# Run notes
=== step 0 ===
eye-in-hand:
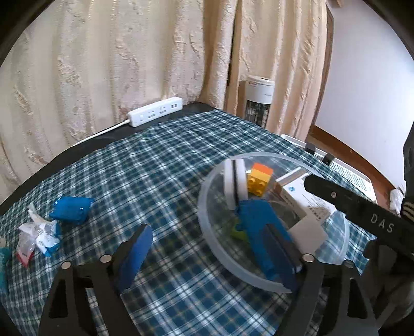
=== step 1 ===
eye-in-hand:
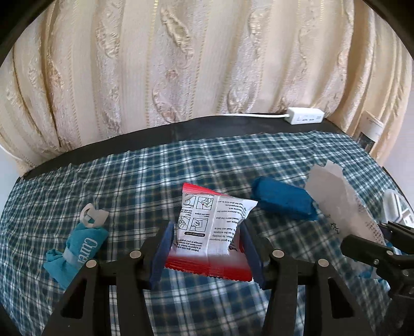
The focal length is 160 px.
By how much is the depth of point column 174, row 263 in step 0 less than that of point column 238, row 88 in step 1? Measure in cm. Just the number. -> 15.4
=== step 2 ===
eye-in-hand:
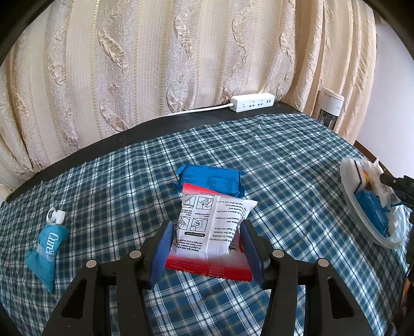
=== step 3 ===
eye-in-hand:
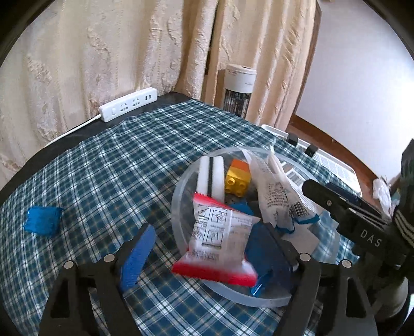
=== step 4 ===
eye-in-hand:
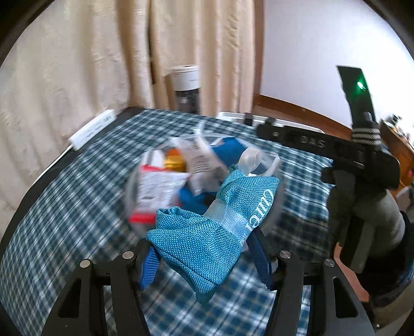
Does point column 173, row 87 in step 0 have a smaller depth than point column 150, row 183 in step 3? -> no
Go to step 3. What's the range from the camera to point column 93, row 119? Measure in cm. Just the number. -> 31.7
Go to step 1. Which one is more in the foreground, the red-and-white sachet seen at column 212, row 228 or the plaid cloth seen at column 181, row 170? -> red-and-white sachet
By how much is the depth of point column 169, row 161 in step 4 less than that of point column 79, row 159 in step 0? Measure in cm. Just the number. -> 6.2
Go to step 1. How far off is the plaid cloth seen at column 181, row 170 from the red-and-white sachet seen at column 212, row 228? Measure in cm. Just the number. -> 15.6
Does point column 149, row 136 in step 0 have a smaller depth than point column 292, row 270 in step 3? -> no
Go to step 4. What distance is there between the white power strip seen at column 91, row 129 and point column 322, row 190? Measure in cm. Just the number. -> 61.6
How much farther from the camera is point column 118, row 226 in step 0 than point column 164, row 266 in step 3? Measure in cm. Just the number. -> 4.3
